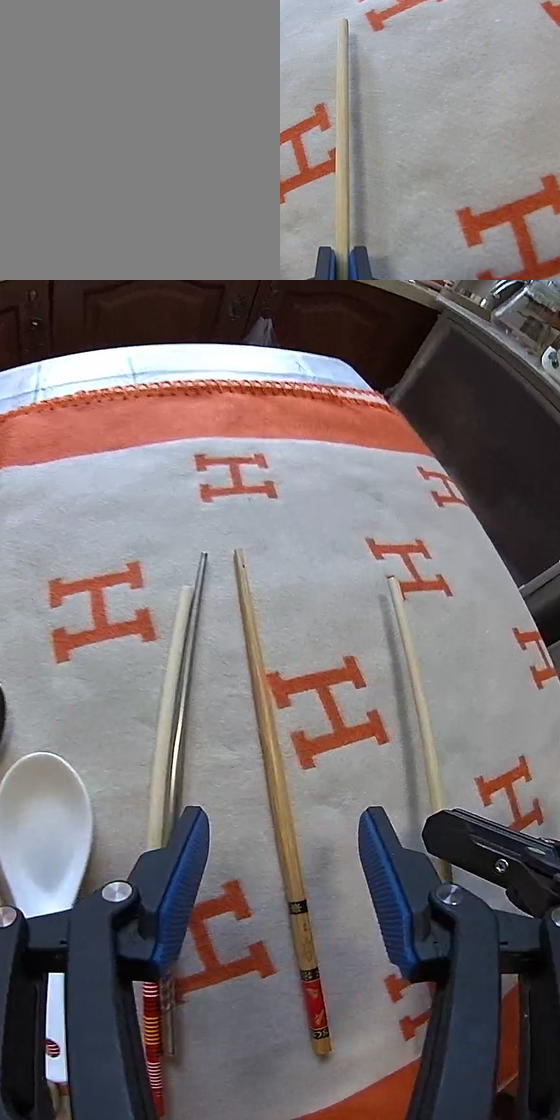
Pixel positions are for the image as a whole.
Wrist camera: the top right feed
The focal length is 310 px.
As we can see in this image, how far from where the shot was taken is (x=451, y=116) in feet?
0.462

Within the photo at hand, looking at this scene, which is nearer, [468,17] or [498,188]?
[498,188]

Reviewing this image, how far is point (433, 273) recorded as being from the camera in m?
0.123

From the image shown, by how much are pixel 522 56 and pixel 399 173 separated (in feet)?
0.265

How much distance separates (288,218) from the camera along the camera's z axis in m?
0.147

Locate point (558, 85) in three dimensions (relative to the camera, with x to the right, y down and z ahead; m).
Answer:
(0.064, -0.025, 0.132)

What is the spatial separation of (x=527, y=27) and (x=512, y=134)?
0.056 metres

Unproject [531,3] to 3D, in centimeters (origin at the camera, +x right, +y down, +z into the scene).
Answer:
(6.2, -7.1, 14.6)

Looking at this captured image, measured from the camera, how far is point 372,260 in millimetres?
131

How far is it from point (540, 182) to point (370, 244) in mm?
80

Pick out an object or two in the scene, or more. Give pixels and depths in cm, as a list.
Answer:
- blanket-covered worktop [518, 78]: 13.8 cm
- pale chopstick [340, 129]: 13.9 cm

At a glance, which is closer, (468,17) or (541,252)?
(541,252)

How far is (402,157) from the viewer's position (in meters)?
0.142

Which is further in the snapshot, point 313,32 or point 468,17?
point 313,32

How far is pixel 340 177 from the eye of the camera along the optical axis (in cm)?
13.2

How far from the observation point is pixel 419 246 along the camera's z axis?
12.8 cm

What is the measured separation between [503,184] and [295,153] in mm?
106

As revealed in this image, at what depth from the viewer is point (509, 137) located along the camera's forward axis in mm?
132
